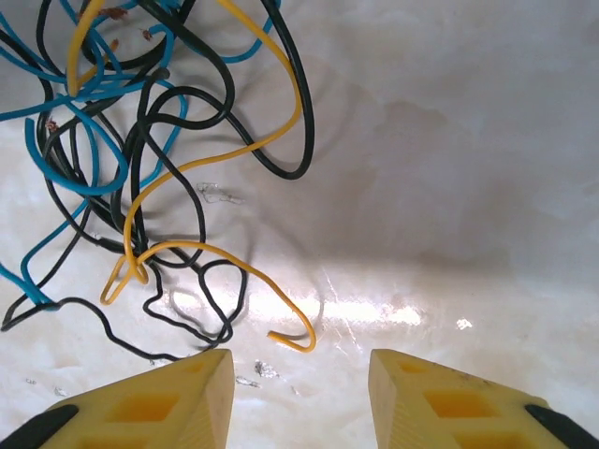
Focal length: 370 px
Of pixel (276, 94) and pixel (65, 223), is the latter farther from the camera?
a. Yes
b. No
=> a
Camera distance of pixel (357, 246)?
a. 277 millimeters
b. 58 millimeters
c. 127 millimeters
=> c
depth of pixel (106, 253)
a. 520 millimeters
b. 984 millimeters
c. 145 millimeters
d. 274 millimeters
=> c
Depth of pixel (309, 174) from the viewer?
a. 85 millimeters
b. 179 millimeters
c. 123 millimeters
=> c
